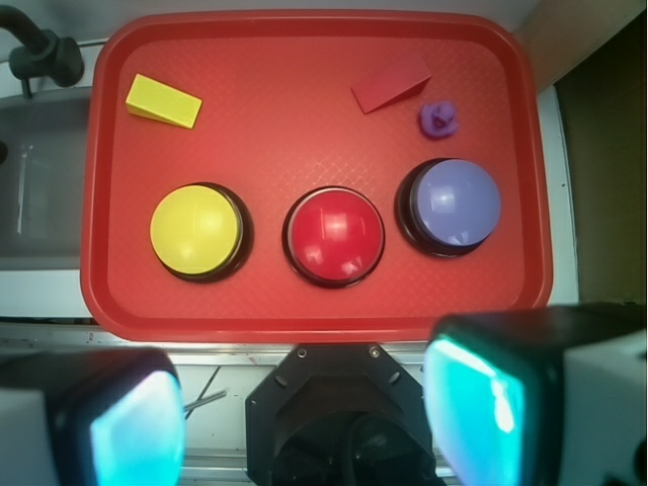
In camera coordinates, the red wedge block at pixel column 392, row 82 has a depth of 30 centimetres.
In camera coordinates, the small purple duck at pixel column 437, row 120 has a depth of 29 centimetres.
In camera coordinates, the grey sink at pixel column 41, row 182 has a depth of 31 centimetres.
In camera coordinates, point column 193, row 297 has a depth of 30 centimetres.
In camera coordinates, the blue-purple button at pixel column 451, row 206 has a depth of 27 centimetres.
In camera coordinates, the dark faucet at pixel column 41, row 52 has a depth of 28 centimetres.
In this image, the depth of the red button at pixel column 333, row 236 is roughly 27 centimetres.
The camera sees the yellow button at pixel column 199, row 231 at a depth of 27 centimetres.
